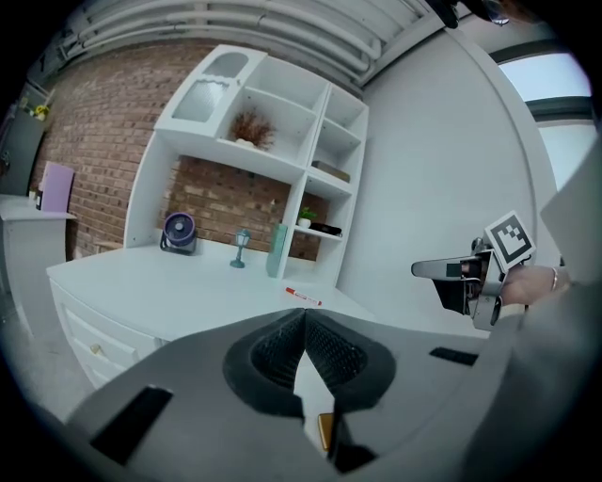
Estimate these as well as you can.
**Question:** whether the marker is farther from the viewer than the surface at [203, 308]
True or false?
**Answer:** True

